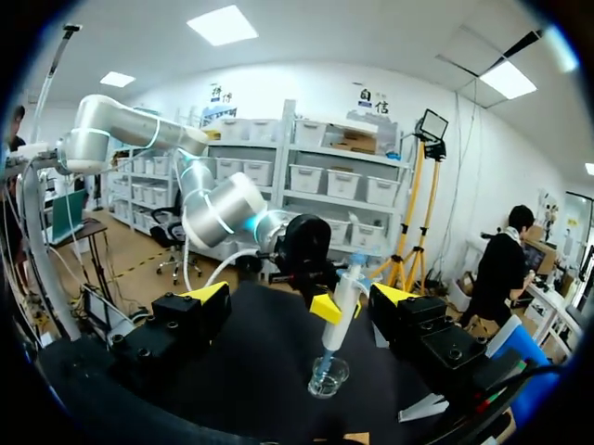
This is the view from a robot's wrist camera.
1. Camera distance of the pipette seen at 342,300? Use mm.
207 mm
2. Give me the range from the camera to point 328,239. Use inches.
11.9 in
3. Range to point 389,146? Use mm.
1931 mm
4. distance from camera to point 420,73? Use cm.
153.9 cm
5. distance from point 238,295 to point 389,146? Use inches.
82.2 in
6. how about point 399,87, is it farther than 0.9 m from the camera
Yes
